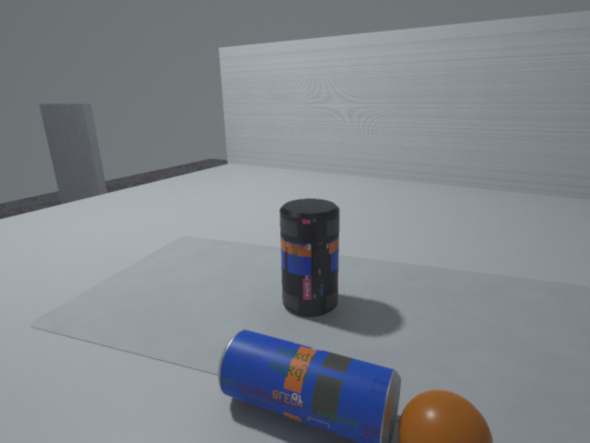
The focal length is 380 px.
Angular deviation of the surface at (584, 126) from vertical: 0°
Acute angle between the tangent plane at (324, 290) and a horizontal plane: 90°
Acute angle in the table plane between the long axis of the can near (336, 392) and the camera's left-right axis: 24°
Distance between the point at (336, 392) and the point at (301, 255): 163 millimeters
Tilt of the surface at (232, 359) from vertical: 45°
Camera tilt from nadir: 71°
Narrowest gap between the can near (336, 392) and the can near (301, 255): 90 millimeters
